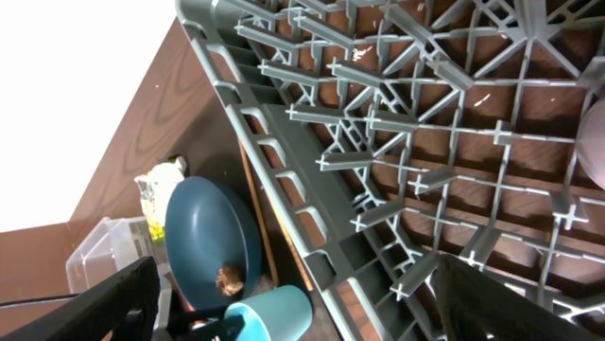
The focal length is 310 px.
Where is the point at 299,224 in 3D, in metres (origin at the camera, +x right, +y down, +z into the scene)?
(0.000, 0.047, 0.257)

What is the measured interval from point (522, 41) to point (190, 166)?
0.467m

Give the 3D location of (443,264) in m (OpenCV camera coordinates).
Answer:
(0.039, 0.026, 0.082)

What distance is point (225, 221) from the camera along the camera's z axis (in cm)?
46.5

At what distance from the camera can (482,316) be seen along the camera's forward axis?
0.065m

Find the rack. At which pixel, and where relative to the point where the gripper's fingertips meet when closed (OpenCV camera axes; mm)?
(425, 142), offset (114, -59, 182)

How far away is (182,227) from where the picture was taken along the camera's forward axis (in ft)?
1.643

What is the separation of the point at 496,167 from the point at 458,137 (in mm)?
37

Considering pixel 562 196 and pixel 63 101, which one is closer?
pixel 562 196

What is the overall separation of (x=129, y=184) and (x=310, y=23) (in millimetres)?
606

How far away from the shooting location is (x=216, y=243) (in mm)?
484

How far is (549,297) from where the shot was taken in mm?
214

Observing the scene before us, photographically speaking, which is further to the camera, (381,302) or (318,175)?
(318,175)

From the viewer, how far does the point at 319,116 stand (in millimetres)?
286

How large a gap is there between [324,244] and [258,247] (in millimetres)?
150

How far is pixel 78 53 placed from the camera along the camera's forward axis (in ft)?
1.666

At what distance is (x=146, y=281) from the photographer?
0.293ft

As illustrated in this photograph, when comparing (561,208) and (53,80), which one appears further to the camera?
(53,80)
